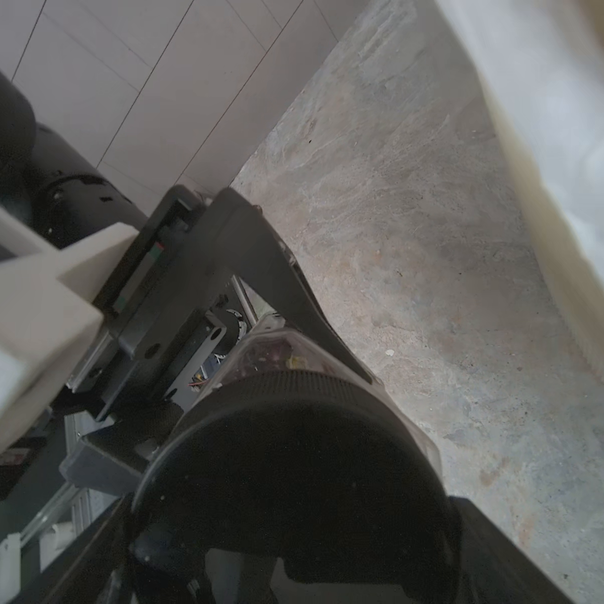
To line the gripper up with the lid at x=292, y=471 in its own frame, it must move 24 millimetres up.
